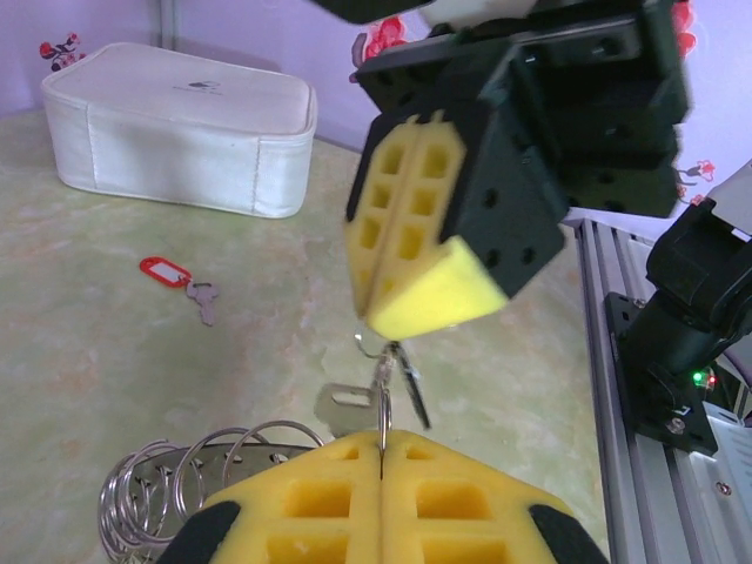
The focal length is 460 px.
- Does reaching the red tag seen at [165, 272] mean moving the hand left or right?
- Left.
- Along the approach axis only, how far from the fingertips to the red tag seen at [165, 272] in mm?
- 271 millimeters.
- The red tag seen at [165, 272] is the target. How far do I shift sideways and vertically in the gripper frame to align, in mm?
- Left: 185 millimeters and down: 110 millimeters.
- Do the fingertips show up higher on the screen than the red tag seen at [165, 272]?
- No.
